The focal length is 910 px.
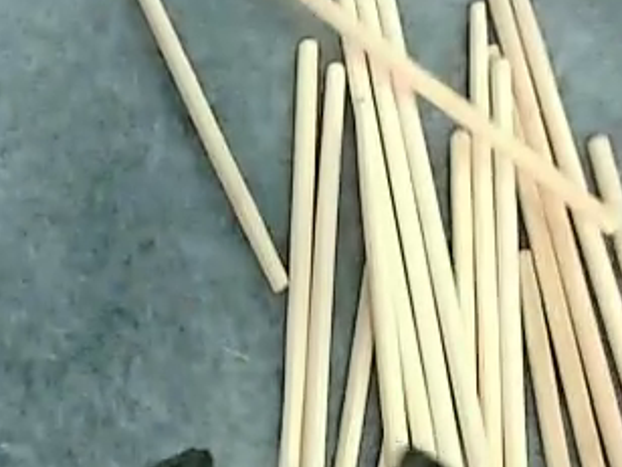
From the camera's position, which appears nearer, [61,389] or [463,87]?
[61,389]

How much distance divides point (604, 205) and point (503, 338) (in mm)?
47

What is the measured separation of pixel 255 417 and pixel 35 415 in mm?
54

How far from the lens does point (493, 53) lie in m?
0.26

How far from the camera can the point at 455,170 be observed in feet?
0.80

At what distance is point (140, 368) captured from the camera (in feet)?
0.74

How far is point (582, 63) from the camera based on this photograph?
0.26m

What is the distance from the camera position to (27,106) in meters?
0.25

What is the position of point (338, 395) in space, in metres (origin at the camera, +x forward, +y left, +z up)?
(0.227, -0.007, -0.041)

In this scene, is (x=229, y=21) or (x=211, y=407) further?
(x=229, y=21)

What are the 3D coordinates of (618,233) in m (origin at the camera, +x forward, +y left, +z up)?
(0.245, -0.081, 0.000)

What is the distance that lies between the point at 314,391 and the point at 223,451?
0.03 m

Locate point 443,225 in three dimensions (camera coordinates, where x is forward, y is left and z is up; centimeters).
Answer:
(24.4, -3.5, 0.2)

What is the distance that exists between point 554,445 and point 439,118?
0.09m

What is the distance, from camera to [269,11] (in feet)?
0.86

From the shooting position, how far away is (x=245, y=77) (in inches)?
10.06

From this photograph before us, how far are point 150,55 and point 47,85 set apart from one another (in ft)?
0.10

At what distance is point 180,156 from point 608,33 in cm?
12.6

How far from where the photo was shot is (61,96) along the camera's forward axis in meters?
0.25

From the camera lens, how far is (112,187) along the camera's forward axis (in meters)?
0.24

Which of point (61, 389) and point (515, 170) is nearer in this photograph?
point (61, 389)
